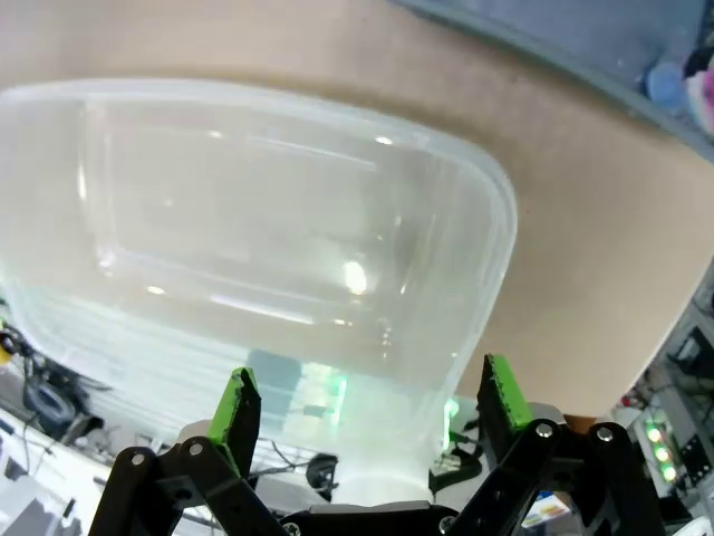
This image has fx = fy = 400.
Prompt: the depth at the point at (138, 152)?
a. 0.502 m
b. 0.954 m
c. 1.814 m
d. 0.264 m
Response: d

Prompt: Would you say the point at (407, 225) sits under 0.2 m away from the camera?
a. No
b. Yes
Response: a

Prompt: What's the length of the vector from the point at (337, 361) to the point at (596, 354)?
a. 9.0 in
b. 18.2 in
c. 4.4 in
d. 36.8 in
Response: a

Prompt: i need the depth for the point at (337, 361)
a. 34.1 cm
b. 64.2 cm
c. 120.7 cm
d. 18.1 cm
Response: a

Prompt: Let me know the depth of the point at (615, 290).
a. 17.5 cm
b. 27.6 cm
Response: b

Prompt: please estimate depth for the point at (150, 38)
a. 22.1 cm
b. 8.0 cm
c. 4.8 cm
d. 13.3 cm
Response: a

